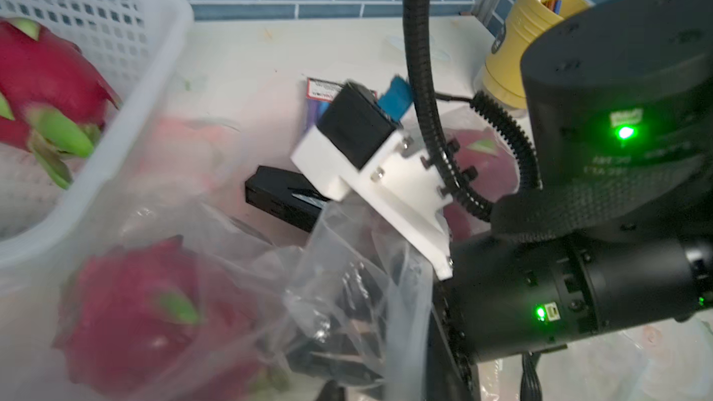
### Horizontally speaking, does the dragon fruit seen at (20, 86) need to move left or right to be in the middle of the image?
Right.

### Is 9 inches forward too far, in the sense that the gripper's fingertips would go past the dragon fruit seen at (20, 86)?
Yes.

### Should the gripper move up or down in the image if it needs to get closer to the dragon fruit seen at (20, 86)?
Up.

